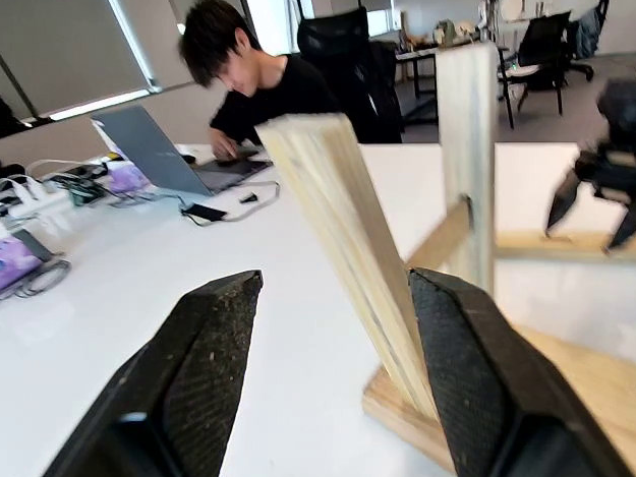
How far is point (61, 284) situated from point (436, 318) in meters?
0.769

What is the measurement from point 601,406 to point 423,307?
9.37 inches

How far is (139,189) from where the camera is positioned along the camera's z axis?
40.34 inches

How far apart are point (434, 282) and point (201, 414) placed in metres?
0.061

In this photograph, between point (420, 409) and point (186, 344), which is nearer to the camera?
point (186, 344)

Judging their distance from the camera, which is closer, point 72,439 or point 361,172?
point 72,439

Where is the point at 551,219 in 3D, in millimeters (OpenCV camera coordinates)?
(228, -19, 299)

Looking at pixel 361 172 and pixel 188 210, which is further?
pixel 188 210

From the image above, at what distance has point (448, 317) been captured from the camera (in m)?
0.070

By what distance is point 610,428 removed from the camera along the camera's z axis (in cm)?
19.7

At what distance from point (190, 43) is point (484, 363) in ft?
3.448

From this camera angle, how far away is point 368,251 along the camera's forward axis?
0.141 meters

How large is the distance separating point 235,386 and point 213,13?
3.407 feet

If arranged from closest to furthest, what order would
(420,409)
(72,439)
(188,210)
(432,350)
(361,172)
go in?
(72,439) < (432,350) < (361,172) < (420,409) < (188,210)

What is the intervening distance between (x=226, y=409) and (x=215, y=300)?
26 mm

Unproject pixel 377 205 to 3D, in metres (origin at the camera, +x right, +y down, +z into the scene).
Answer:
(0.027, -0.015, 0.139)

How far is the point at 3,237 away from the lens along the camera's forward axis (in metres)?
0.598

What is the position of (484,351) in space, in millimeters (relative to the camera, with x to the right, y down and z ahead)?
(31, 21, 56)

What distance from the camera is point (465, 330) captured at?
6.2 cm

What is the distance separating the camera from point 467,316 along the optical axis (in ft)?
0.207

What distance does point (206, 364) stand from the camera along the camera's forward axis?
0.062m

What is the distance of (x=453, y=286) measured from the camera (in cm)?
7.4

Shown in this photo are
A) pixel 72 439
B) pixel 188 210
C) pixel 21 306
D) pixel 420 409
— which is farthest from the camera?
pixel 188 210
